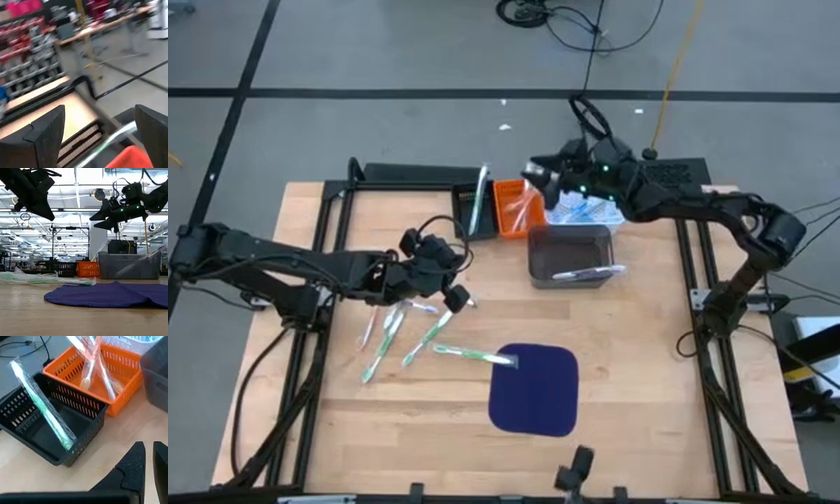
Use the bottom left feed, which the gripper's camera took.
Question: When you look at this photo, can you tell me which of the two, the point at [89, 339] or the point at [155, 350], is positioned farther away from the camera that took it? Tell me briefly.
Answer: The point at [89, 339] is further.

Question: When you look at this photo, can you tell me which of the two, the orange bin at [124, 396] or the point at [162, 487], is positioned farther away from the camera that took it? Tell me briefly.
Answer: The orange bin at [124, 396] is further.

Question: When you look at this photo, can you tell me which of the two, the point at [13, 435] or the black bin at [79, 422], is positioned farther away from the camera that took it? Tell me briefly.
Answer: The black bin at [79, 422] is further.

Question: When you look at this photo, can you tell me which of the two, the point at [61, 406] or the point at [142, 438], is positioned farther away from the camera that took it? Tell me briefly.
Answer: The point at [61, 406] is further.

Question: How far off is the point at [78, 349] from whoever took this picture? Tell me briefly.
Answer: I'd estimate 0.377 m.

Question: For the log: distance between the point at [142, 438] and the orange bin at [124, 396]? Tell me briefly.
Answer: About 0.073 m.

